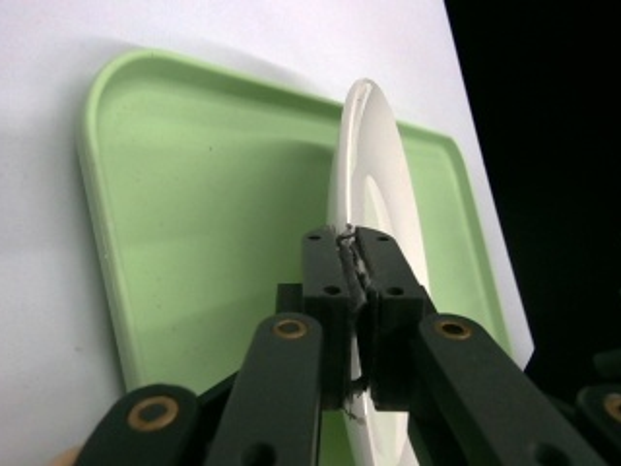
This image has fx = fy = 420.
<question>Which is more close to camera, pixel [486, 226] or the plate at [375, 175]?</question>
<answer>The plate at [375, 175] is in front.</answer>
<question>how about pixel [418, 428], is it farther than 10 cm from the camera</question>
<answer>No.</answer>
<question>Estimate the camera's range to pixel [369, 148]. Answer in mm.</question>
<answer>Maybe 236 mm.</answer>
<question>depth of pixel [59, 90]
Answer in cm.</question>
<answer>Roughly 12.4 cm.</answer>
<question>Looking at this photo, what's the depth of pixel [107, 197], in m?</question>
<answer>Around 0.116 m.</answer>
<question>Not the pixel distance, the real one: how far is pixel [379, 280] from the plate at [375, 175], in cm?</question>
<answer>That's roughly 16.4 cm.</answer>
